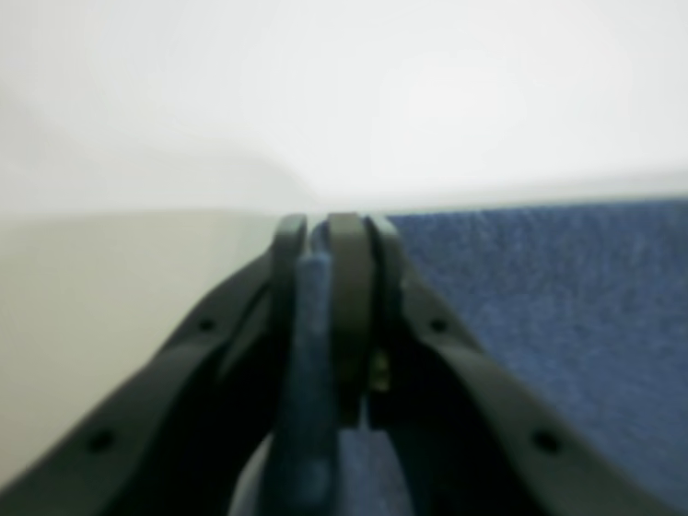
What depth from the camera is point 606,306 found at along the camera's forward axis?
0.140m

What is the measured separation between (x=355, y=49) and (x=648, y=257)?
3.91 inches

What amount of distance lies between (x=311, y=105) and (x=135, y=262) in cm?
6.4

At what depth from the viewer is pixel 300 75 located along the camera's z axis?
0.139 metres

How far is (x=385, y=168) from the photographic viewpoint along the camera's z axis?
0.464ft

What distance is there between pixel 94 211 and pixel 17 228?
0.068 ft

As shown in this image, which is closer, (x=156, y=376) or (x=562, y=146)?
(x=156, y=376)

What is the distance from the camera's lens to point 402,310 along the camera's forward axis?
92mm

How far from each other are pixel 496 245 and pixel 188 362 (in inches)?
3.63

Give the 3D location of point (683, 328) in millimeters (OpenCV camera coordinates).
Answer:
(95, 20, 141)

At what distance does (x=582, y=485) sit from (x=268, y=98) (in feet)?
0.384

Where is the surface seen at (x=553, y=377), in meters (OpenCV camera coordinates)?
(0.057, 0.033, 0.137)

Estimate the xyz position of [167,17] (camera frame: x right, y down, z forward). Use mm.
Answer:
(-47, -64, 133)

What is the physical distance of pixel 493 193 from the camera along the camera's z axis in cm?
14.2

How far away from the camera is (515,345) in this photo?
0.447 ft

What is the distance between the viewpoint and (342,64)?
0.460ft

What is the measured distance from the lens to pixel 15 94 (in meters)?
0.130

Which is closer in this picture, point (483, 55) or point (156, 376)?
point (156, 376)

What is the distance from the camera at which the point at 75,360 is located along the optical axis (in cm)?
13.4
